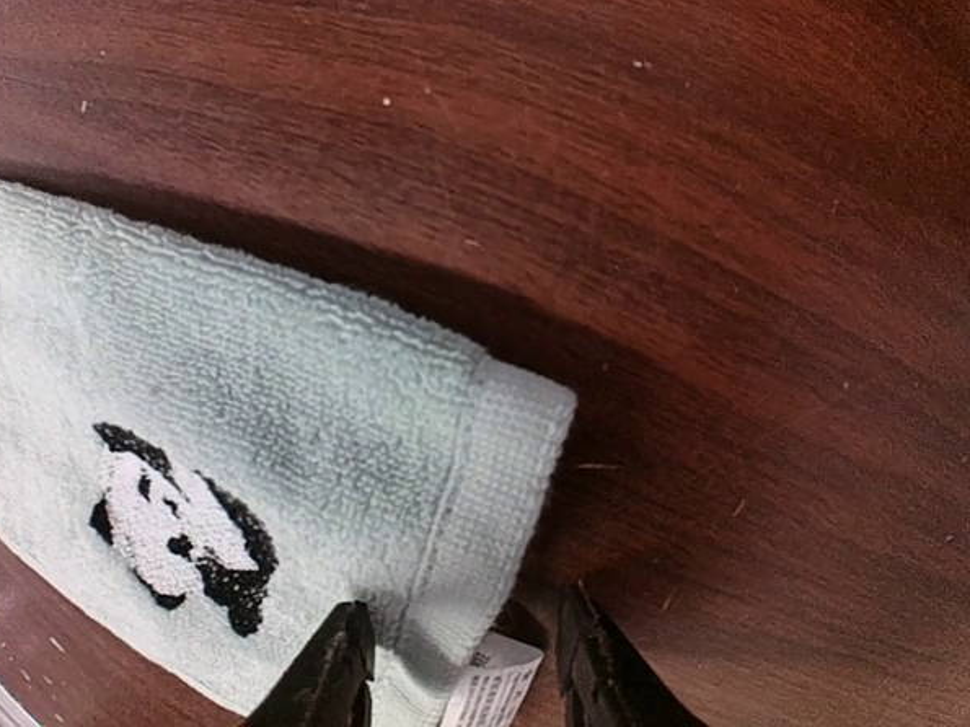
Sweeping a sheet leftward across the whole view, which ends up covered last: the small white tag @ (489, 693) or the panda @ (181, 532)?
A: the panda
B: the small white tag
A: the panda
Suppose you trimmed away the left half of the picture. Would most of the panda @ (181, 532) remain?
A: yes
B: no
B: no
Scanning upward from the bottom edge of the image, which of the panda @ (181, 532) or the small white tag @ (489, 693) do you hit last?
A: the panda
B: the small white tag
A: the panda
